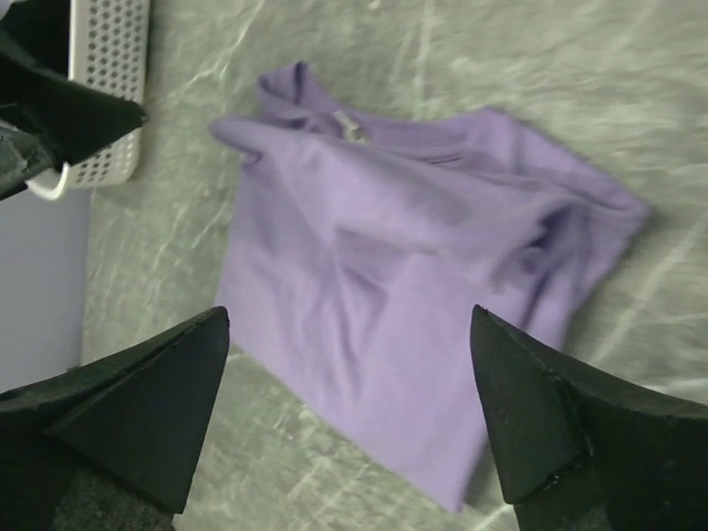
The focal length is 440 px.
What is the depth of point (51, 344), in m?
0.75
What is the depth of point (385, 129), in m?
0.30
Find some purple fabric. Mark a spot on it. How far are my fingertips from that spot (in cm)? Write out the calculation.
Where the fingertips would meet: pixel (347, 317), depth ≈ 14.9 cm
Purple fabric: pixel (399, 218), depth ≈ 21.0 cm
Forward = object depth - fingertip depth = 21.0 - 14.9 = 6.1 cm
Right of the fingertips ≈ 2.3 cm
Down from the fingertips ≈ -4.0 cm
Total distance = √(forward² + right² + down²) = √(6.1² + 2.3² + (-4.0)²) = 7.6 cm
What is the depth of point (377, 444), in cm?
28.6
